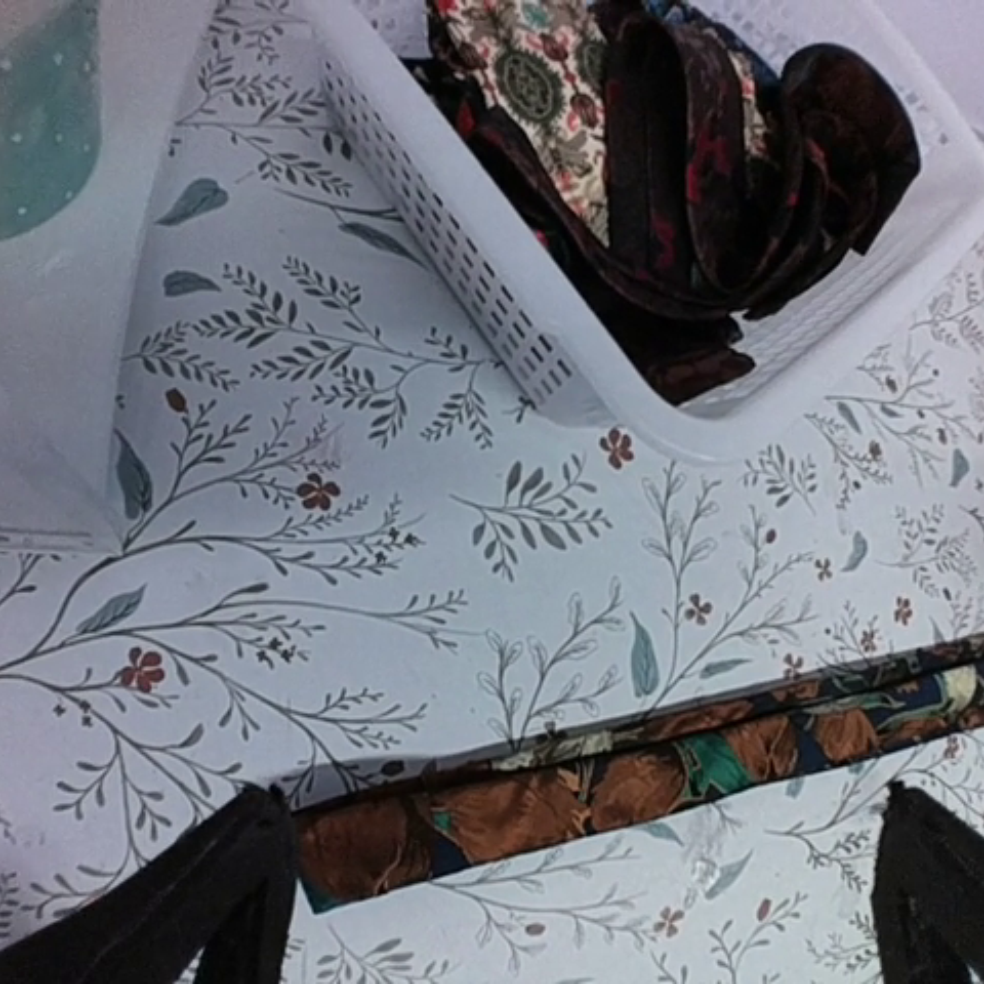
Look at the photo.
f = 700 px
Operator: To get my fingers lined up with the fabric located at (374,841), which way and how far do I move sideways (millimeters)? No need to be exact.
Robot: Left: 69 mm.
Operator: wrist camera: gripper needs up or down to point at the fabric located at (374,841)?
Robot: Down.
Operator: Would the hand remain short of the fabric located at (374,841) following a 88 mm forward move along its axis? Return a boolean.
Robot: False
